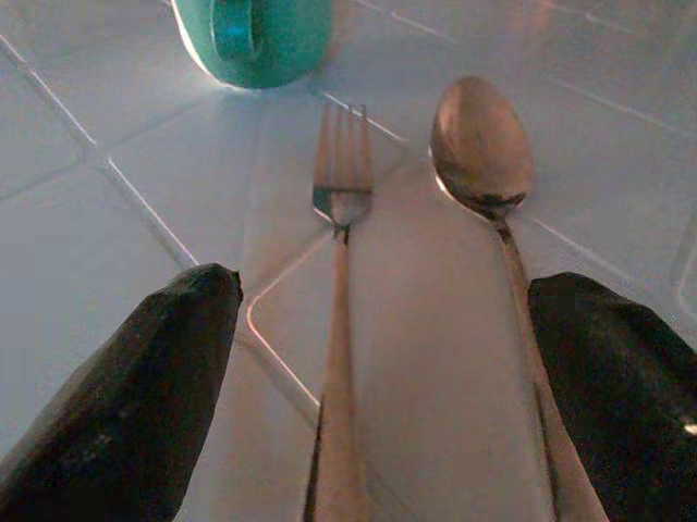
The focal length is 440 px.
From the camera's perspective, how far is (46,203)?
16.5 cm

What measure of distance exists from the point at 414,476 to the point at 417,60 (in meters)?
0.227

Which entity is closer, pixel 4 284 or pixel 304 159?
pixel 4 284

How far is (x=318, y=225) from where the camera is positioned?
160 millimetres

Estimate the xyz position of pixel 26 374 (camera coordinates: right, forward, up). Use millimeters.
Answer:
(-87, 118, -32)

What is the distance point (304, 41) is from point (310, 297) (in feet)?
0.406

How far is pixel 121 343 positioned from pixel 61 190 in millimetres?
134

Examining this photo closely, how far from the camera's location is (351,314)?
0.134 meters

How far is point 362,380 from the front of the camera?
120 millimetres

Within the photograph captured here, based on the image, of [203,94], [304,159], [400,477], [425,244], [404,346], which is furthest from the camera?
[203,94]

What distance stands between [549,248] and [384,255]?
0.195 feet

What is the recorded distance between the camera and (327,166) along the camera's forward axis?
18.4cm

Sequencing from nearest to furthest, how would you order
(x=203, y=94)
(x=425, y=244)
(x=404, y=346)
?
(x=404, y=346), (x=425, y=244), (x=203, y=94)

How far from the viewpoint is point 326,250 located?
0.499 feet

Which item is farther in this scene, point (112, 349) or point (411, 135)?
point (411, 135)

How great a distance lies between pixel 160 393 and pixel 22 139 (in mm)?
185

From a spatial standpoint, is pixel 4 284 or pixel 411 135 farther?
pixel 411 135

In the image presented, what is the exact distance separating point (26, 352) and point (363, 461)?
9.7 cm

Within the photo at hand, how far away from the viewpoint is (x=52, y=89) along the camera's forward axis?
0.222m

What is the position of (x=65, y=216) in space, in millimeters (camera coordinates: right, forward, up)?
(-103, 160, 14)

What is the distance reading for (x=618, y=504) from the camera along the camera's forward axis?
6.9 centimetres

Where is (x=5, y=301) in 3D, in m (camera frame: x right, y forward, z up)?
(-0.104, 0.134, -0.014)

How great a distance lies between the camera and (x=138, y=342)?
0.067 meters
